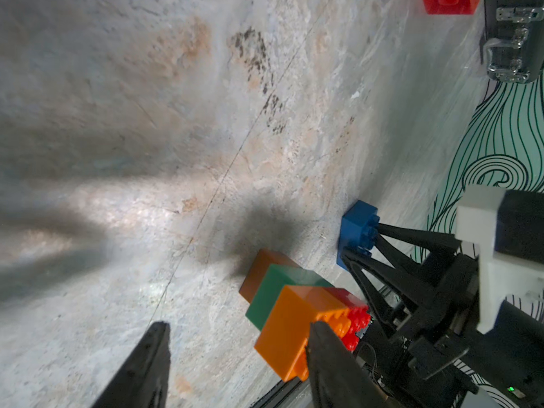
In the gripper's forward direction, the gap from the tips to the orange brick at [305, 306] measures 24 millimetres.
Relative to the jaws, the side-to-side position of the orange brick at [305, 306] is 30 millimetres right.
